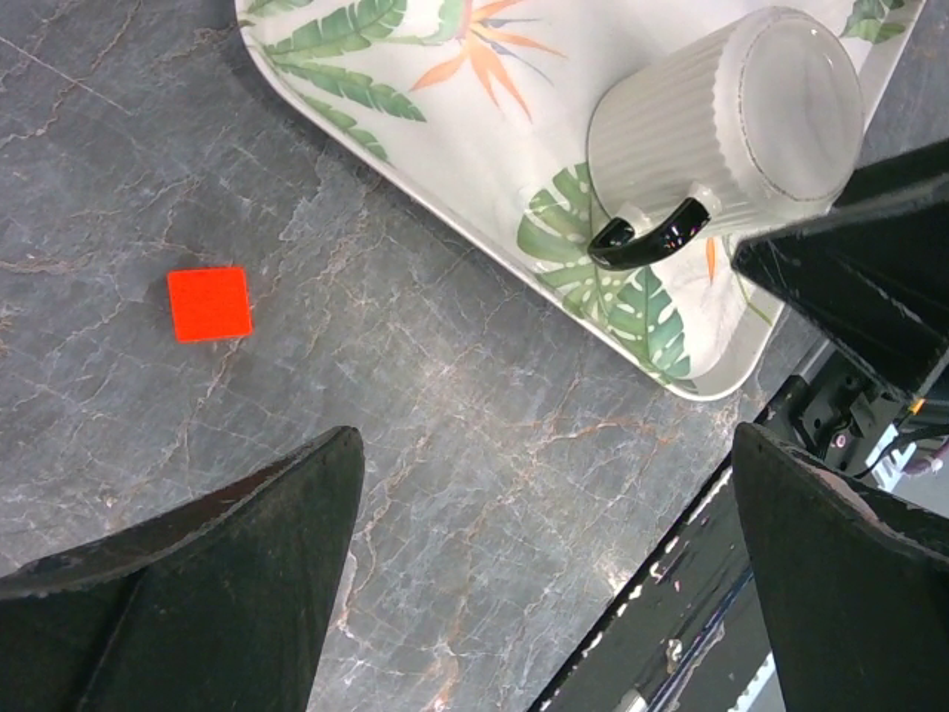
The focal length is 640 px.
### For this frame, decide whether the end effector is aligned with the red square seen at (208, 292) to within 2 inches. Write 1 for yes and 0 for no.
0

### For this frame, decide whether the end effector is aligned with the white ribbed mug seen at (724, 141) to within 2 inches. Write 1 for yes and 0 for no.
0

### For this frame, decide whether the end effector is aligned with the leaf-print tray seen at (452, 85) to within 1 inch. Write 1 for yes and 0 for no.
0

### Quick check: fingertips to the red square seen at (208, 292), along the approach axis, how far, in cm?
8.2 centimetres

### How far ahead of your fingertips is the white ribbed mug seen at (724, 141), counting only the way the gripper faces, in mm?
139 millimetres

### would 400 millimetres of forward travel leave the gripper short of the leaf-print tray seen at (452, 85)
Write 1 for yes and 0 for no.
0

